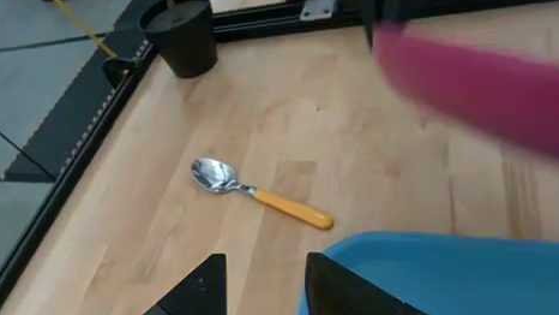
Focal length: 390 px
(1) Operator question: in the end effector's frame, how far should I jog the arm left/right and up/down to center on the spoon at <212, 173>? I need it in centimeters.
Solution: Left by 3.4 cm / down by 6.5 cm
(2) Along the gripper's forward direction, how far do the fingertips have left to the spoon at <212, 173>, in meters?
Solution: 0.362 m
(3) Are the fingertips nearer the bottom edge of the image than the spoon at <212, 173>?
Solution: Yes
